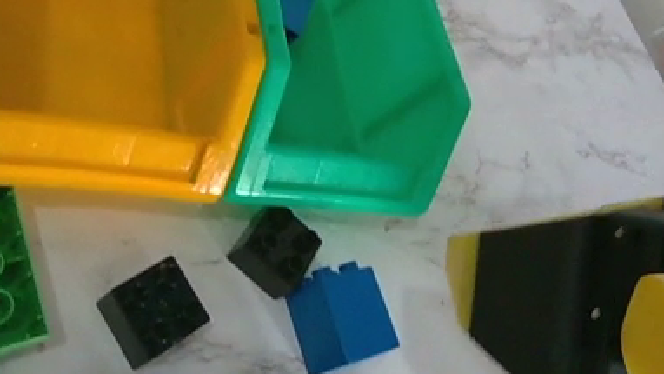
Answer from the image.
False or true: the orange-yellow bin seen at <103, 53> is not larger than the blue lego seen at <339, 313> in real life?
false

Would swinging the camera left bring the orange-yellow bin seen at <103, 53> closer to the middle of the image?
yes

